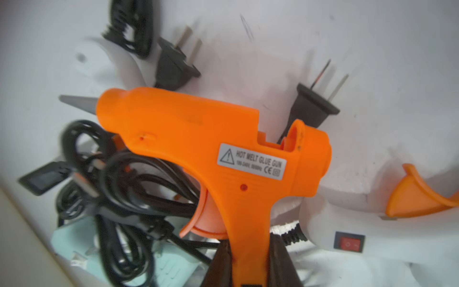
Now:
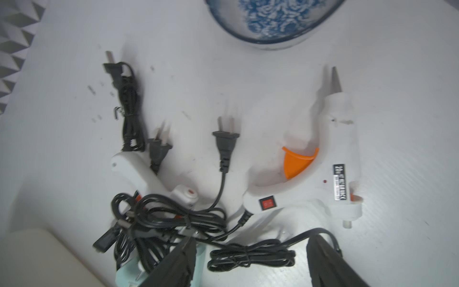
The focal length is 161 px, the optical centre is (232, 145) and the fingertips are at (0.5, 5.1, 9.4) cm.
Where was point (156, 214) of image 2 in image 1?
[145, 186]
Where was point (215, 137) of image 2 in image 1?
[297, 95]
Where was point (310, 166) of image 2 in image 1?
[445, 215]
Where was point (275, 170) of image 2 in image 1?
[362, 189]
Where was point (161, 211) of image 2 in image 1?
[154, 183]
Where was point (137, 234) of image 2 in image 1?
[104, 212]
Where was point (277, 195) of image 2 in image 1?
[372, 238]
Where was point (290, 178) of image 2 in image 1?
[396, 217]
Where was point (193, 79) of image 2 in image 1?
out of view
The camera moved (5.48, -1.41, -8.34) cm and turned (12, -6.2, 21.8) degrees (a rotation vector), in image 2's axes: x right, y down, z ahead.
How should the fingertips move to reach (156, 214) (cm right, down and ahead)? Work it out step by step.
Same point in image 1: (145, 186)
Lens distortion: small, but non-square pixels can throw off triangulation
Depth ≈ 17.3 cm
Right of the camera ≈ -8.2 cm
Down from the camera ≈ 6.9 cm
From the fingertips = (right, down, depth) − fingertips = (-8.2, 6.9, 17.3) − (0.5, 5.1, 9.4) = (-8.7, 1.8, 7.9) cm
Between the fingers? no
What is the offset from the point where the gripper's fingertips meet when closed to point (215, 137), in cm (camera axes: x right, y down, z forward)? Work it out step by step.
Same point in image 1: (297, 95)
Lens distortion: small
With the camera's turn undone = (297, 95) rotated by (-12, 6.2, -21.8) degrees = (296, 105)
Shift in x = 296 − 215 = 81 px
Pixels from centre = 296 − 232 = 64 px
Depth = (focal length × move right − pixels from centre × move ahead) ÷ shift = (161 × 5.48 − 64 × (-8.34)) ÷ 81 = (882.28 − (-533.76)) ÷ 81 = 1416.04 ÷ 81 = 17.5 cm
Right of the camera = (x − centre x) × depth ÷ focal length = (215 − 232) × 17.5 ÷ 161 = -1.8 cm
Down from the camera = (y − centre y) × depth ÷ focal length = (137 − 145) × 17.5 ÷ 161 = -0.9 cm
From the fingertips = (right, down, depth) − fingertips = (-1.8, -0.9, 17.5) − (0.5, 5.1, 9.4) = (-2.3, -6.0, 8.1) cm
Between the fingers? no
